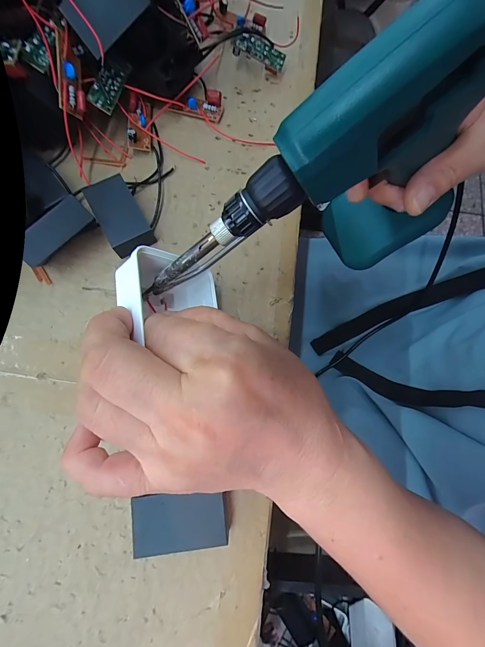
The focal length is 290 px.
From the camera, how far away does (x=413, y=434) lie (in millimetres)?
324

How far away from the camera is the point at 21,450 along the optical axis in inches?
6.91

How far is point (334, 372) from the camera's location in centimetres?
42.4

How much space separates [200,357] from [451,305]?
36.2 cm

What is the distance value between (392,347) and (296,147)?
34.8 centimetres

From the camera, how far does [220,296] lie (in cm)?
20.4

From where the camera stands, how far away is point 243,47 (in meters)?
0.23

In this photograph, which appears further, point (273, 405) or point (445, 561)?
point (445, 561)

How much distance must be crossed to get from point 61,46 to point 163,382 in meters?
0.23

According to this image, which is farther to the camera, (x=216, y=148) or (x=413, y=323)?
(x=413, y=323)

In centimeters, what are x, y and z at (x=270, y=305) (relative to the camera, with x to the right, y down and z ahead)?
(1.9, -1.3, 20.2)

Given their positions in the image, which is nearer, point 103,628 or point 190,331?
point 190,331

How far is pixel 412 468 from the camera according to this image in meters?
0.33

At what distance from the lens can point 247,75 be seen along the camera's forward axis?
25.2 cm

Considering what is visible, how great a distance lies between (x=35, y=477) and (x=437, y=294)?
42.0 cm

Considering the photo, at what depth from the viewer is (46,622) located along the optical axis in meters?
0.15

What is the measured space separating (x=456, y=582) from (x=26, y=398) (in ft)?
0.84

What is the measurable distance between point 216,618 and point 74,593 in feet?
0.26

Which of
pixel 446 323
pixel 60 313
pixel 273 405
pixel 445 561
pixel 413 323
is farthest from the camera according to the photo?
pixel 413 323

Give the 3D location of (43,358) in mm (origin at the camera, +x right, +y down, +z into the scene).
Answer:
(-127, 22, 189)

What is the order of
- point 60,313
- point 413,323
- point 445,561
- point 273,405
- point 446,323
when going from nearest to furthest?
point 273,405 → point 445,561 → point 60,313 → point 446,323 → point 413,323

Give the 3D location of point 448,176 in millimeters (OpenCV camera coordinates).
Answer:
(111, -79, 159)

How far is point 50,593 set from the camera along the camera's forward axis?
15.9 centimetres
